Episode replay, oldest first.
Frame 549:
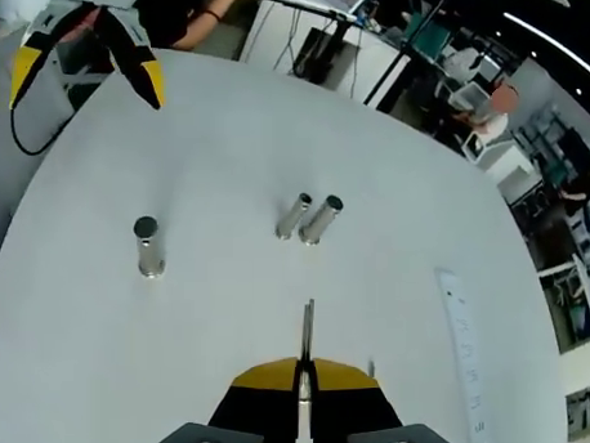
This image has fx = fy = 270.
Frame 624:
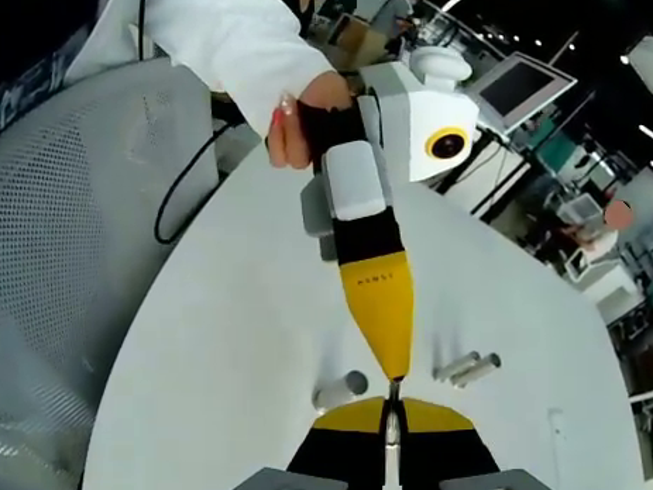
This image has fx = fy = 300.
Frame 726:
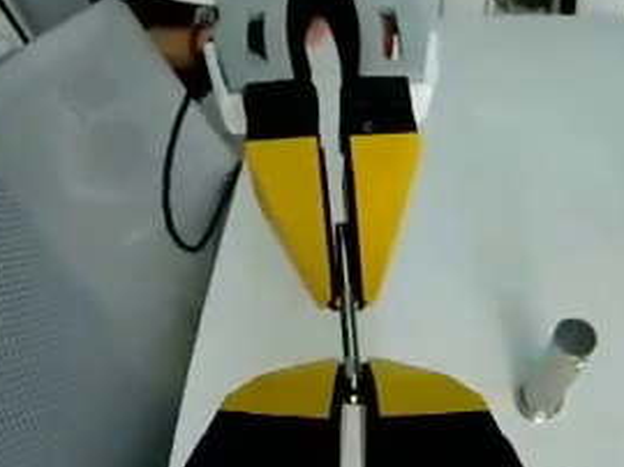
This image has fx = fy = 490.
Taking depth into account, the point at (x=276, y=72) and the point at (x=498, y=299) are 19 centimetres apart.
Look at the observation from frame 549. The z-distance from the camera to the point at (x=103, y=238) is 21 centimetres.
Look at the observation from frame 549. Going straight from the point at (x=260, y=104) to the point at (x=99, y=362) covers 43 centimetres.
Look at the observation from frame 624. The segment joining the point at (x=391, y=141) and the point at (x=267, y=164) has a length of 29 centimetres.
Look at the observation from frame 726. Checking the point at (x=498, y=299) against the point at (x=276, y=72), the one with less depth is the point at (x=276, y=72).
